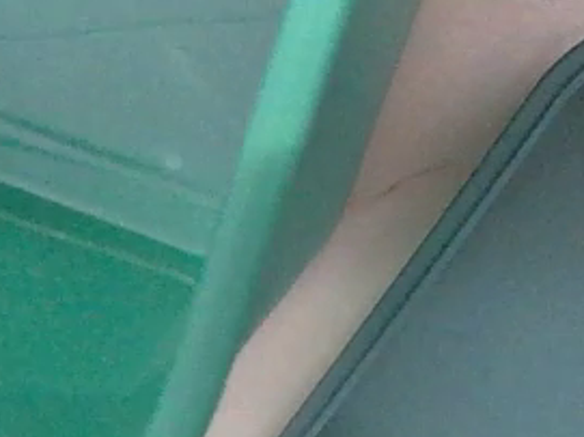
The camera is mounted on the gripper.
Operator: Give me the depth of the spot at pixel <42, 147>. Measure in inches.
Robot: 6.9 in.
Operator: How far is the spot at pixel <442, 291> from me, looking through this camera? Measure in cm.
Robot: 16.3 cm.
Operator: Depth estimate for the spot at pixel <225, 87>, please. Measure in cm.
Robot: 16.8 cm.
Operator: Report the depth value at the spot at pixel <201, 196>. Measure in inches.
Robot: 6.7 in.
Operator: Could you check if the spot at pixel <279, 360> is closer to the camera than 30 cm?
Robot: Yes.
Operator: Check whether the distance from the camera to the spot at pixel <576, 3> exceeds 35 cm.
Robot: No.
